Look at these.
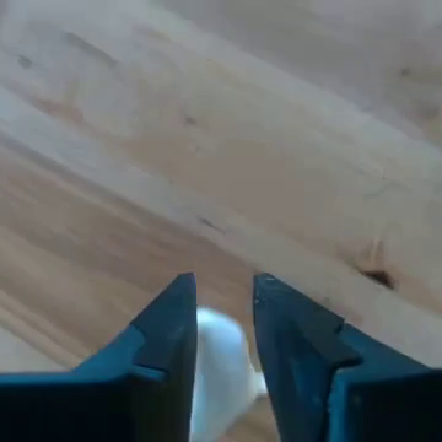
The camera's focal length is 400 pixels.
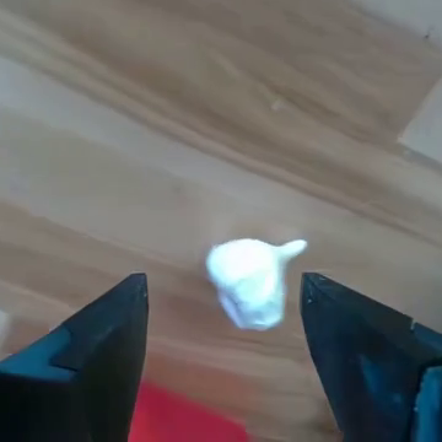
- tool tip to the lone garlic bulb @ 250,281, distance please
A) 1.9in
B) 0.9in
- A
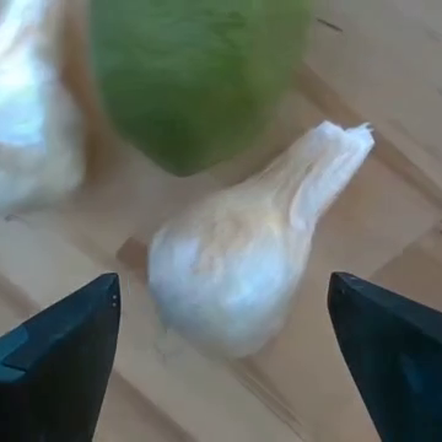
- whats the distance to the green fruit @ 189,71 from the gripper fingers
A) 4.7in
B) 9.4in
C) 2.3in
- C
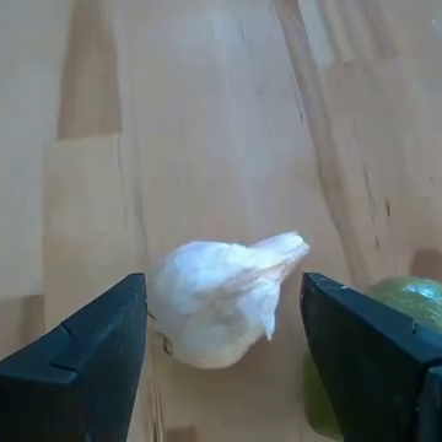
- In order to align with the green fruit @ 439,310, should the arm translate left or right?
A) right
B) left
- A
